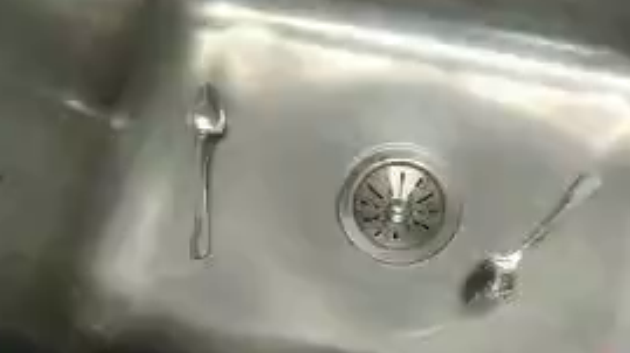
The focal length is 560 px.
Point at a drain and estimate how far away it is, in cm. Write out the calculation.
Position in the image: (396, 213)
Opposite edges: (362, 159), (427, 257)
Span in pixels = sqrt((427 - 362)**2 + (257 - 159)**2) = 118 px
True span ~ 10.9 cm
Distance from the camera = focal length * true span / span in pixels = 560 * 10.9 / 118 = 51.7 cm
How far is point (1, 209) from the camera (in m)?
0.38
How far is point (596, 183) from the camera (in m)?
0.51
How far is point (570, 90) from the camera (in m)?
0.53
